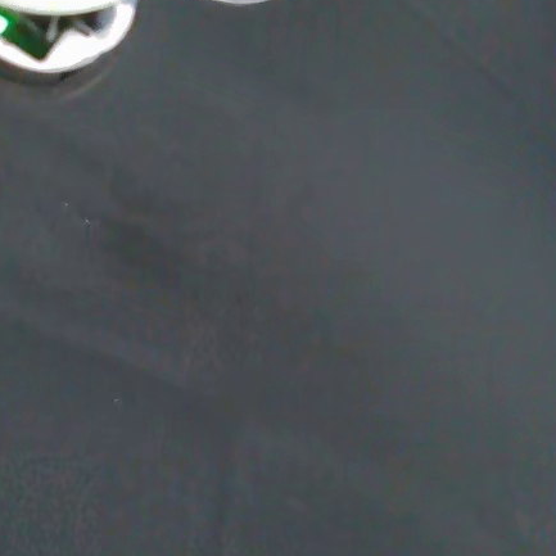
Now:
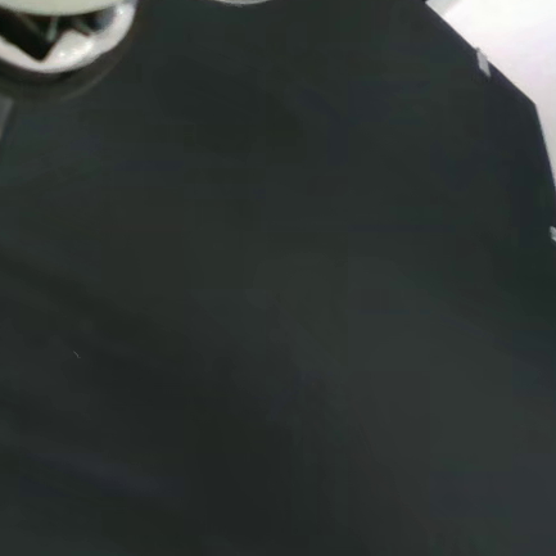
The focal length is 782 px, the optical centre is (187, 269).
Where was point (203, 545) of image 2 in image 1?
[230, 430]
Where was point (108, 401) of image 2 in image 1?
[125, 277]
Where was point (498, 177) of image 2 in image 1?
[541, 56]
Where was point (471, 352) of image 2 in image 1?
[512, 238]
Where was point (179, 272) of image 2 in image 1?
[200, 142]
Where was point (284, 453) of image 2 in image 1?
[315, 338]
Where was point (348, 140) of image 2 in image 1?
[383, 7]
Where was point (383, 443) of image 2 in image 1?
[419, 330]
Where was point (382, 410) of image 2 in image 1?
[418, 295]
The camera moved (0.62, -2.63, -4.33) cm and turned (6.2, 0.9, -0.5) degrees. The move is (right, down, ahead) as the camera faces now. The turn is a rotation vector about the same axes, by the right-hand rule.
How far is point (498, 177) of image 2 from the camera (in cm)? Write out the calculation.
Match in image 1: (541, 56)
Lens distortion: small
Without the rotation = (541, 56) rotated by (-6.2, -0.9, 0.5) degrees = (520, 149)
Parallax in y = 149 − 177 = -28 px
Pixels from centre = 149 − 269 = -120 px
Depth = (focal length × move down − pixels from centre × move ahead) / parallax = (782 × (-2.63) − (-120) × (-4.33)) / (-28) = (-2056.66 − 519.6) / (-28) = -2576.26 / (-28) = 92.0 cm
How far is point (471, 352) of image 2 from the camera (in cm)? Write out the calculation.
Match in image 1: (512, 238)
Lens distortion: small
Without the rotation = (512, 238) rotated by (-6.2, -0.9, 0.5) degrees = (498, 325)
Parallax in x = 498 − 471 = 27 px
Pixels from centre = 498 − 187 = 311 px
Depth = (focal length × move right − pixels from centre × move ahead) / parallax = (782 × 0.62 − 311 × (-4.33)) / 27 = (484.84 − (-1346.63)) / 27 = 1831.47 / 27 = 67.8 cm
